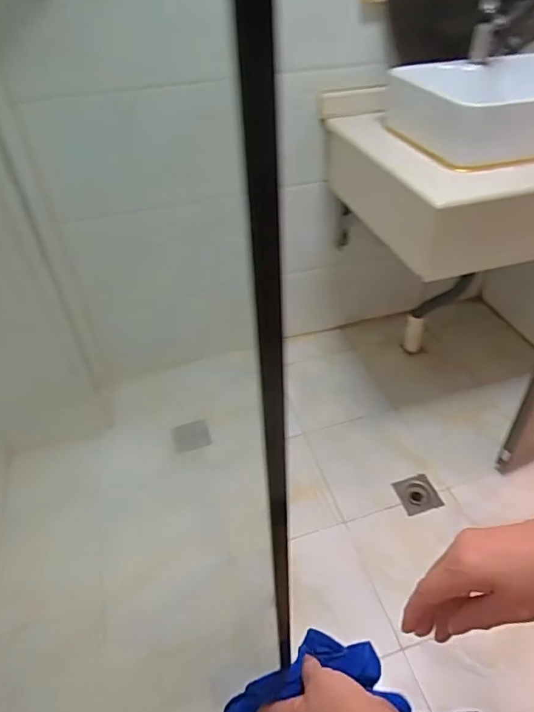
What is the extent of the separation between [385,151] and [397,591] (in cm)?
101.3

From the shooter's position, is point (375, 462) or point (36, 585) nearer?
point (36, 585)

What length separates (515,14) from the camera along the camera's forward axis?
115.7 centimetres

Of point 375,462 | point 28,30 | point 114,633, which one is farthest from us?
point 375,462

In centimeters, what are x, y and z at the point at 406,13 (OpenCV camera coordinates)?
(36.0, -88.7, 121.7)

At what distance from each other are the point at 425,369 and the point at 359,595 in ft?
2.655

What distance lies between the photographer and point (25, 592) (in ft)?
3.813

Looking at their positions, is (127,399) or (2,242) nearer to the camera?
(2,242)

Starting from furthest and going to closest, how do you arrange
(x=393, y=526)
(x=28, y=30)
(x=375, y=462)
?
(x=375, y=462)
(x=393, y=526)
(x=28, y=30)

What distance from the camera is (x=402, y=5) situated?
118.2 centimetres

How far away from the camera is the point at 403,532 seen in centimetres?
126.6

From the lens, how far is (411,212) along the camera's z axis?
41.38 inches

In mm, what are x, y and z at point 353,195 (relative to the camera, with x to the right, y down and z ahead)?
(219, -408, 1215)

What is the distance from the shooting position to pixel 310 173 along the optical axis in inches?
53.72

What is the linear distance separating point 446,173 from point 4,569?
1354 millimetres

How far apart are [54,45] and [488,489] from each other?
1.532m

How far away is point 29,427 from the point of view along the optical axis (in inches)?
56.10

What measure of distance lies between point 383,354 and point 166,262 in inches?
31.84

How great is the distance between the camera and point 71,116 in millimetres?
1099

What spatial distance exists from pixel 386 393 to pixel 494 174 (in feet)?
2.616

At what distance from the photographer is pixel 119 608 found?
118.2 centimetres

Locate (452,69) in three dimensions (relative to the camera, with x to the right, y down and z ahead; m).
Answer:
(0.442, -0.684, 1.127)

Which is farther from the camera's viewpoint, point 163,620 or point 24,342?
point 24,342
